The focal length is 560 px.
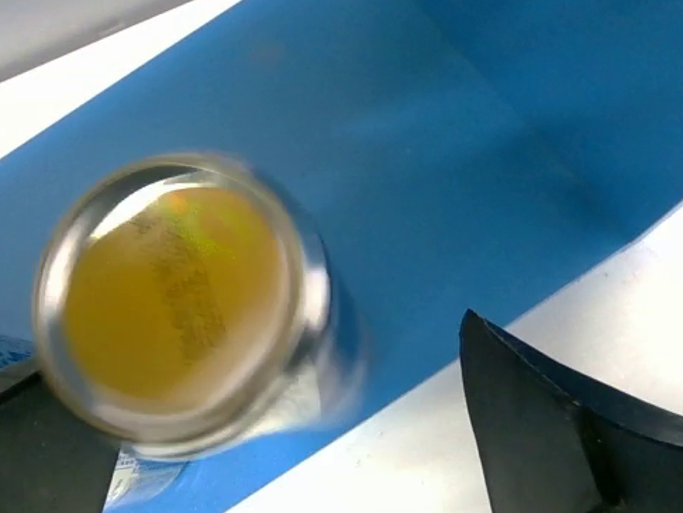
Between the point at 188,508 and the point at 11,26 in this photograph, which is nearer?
the point at 188,508

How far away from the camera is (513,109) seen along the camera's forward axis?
23.3cm

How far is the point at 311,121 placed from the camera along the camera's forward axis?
247mm

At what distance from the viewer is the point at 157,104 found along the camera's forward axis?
0.862 feet

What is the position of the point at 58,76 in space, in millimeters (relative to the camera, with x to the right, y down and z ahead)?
(-146, -93, 279)

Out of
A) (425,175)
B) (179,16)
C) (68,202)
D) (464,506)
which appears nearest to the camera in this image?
(464,506)

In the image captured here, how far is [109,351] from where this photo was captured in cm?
8.9

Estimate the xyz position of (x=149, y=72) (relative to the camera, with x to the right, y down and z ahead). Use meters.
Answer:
(-0.094, -0.091, 0.269)

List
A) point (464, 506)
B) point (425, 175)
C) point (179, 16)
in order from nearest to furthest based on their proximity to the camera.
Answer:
point (464, 506), point (425, 175), point (179, 16)

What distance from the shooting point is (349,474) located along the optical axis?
0.213 metres

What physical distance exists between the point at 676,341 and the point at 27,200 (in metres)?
0.286

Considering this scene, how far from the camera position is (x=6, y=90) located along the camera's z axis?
0.282 meters

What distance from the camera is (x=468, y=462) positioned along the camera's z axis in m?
0.209

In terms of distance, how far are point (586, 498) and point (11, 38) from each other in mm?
311

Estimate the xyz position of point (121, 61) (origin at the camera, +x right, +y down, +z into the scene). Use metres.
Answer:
(-0.112, -0.099, 0.276)

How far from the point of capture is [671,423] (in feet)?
0.258

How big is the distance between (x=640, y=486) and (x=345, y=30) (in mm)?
236

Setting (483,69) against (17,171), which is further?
(17,171)

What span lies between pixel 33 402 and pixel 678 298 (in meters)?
0.220

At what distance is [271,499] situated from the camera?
213mm

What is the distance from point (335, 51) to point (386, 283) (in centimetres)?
11.3

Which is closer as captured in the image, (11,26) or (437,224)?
(437,224)

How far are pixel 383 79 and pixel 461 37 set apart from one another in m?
0.037
